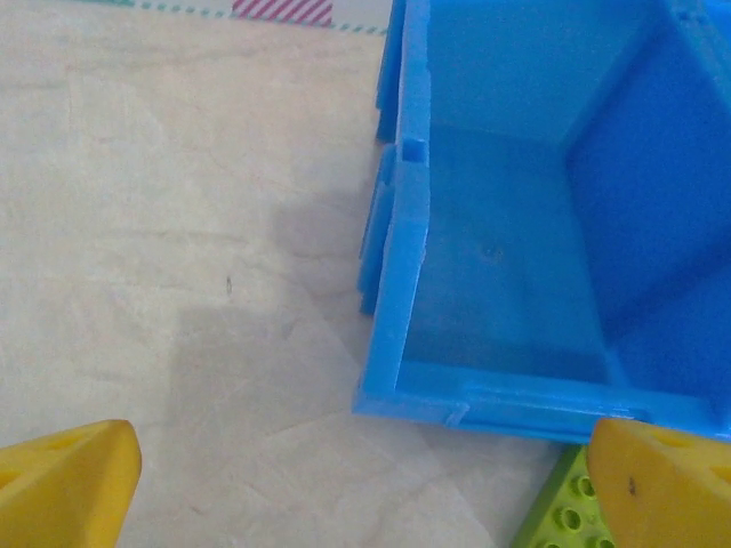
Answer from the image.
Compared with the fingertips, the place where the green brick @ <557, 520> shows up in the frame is lower.
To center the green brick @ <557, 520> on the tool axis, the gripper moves 3.2 inches to the right and 3.9 inches down.
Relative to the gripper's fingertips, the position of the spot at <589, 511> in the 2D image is lower.
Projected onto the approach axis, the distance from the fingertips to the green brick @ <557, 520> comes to 2.0 inches.
